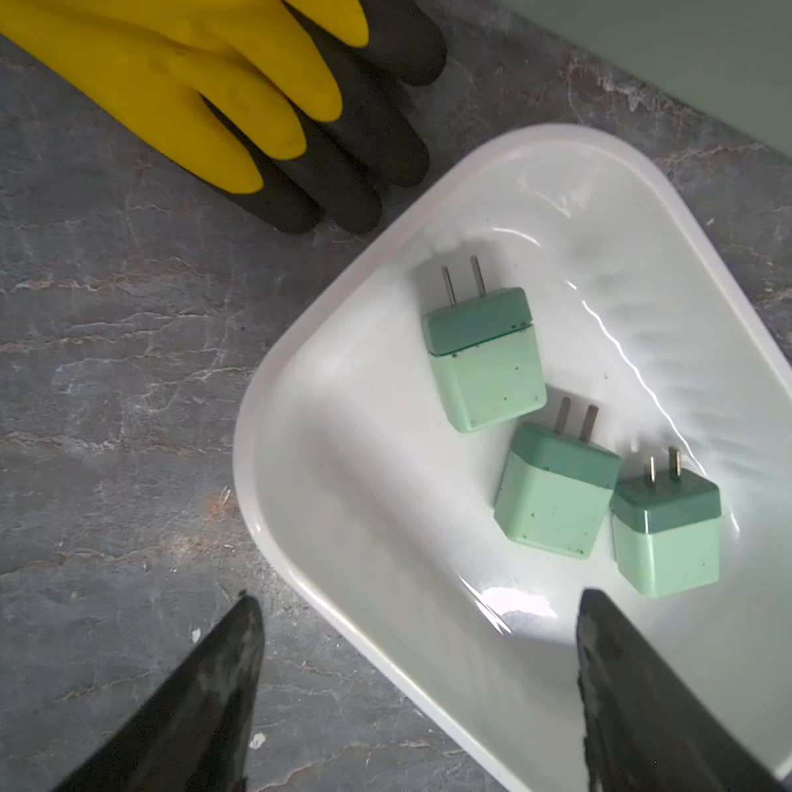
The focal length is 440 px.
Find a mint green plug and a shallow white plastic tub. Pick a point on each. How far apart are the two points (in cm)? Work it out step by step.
Mint green plug: at (665, 509), depth ≈ 19.2 cm
Shallow white plastic tub: at (365, 490), depth ≈ 19.7 cm
Offset across the image ≈ 13.1 cm
Depth offset = 19.7 − 19.2 = 0.5 cm
Total distance = √(offset across the image² + depth offset²) = √(13.1² + 0.5²) = 13.1 cm
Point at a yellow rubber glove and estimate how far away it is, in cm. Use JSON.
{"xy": [159, 59], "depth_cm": 14.8}
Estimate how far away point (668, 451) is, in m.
0.214
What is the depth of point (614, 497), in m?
0.210
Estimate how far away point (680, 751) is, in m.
0.061
